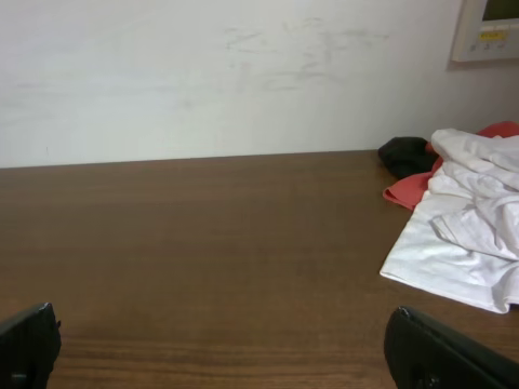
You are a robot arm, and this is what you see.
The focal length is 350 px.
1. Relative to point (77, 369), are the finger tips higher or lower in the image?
In the image, the finger tips appear higher than point (77, 369).
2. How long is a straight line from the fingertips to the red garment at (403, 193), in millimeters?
Around 436 mm to the red garment at (403, 193).
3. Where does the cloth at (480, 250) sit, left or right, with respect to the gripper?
My answer: right.
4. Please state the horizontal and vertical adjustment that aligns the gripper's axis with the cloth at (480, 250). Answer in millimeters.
The sideways and vertical offset from the gripper's axis to the cloth at (480, 250) is 261 mm to the right and 128 mm down.
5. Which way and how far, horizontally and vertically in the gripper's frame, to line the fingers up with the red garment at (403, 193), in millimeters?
You'd move 236 mm to the right and 120 mm down.
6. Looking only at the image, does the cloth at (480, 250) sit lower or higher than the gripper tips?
In the image, the cloth at (480, 250) appears higher than the gripper tips.
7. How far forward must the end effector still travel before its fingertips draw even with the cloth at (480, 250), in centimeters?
About 22.7 cm, forward only.
